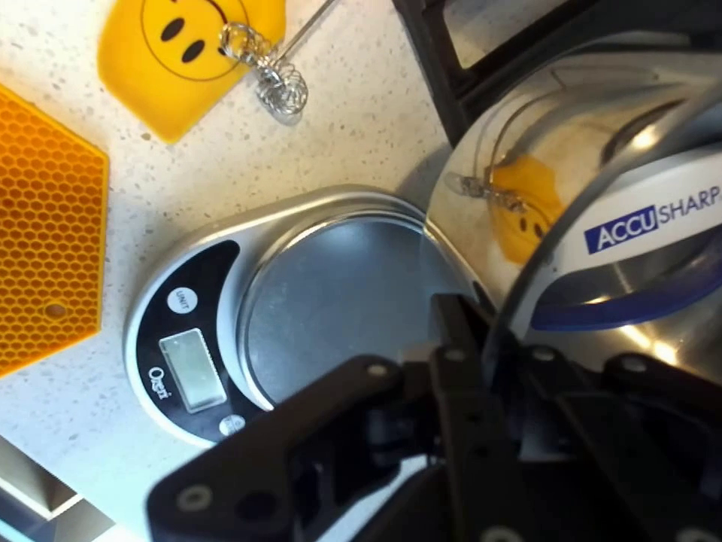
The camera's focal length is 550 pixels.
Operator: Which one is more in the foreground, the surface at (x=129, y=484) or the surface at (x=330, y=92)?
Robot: The surface at (x=330, y=92)
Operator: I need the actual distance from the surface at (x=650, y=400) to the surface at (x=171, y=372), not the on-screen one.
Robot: 10.3 inches
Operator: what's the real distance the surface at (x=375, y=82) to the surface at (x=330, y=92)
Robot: 1.1 inches
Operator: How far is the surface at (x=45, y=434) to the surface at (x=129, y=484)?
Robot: 2.5 inches
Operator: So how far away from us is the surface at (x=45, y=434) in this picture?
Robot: 12.5 inches
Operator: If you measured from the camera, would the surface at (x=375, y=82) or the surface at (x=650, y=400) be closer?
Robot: The surface at (x=650, y=400)
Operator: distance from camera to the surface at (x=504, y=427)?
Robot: 3.7 inches
